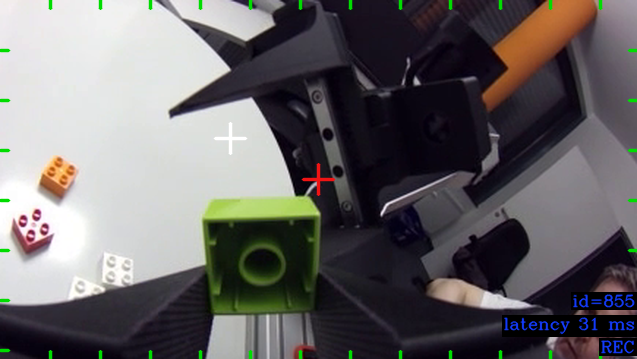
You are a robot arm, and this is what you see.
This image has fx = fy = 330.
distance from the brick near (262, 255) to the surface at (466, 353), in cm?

~7.6 cm

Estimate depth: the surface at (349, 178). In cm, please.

~17.3 cm

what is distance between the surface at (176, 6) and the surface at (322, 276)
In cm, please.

~91.2 cm

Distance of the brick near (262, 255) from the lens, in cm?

~10.4 cm

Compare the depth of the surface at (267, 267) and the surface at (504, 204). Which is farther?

the surface at (504, 204)

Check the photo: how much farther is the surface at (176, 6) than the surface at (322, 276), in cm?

~66.7 cm

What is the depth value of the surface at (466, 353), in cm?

~3.9 cm

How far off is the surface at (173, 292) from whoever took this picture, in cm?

~6.5 cm

